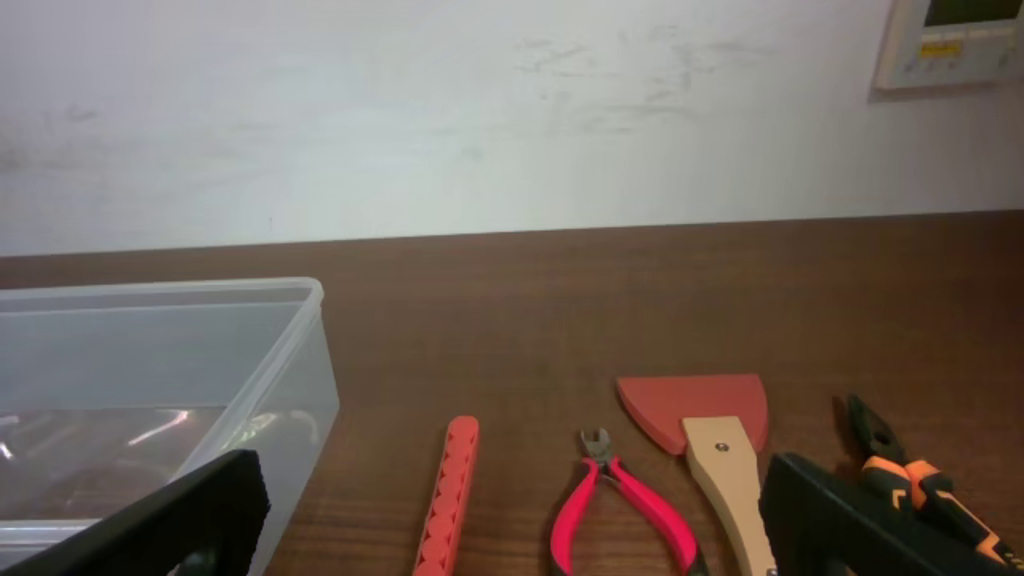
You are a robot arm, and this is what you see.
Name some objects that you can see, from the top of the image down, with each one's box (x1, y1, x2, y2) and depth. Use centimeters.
white wall thermostat: [875, 0, 1024, 90], 49.5 cm
clear plastic bin: [0, 278, 338, 574], 39.0 cm
black orange pliers: [846, 394, 1024, 573], 25.7 cm
red perforated strip: [414, 416, 478, 576], 25.9 cm
red-handled pliers: [550, 429, 707, 576], 30.5 cm

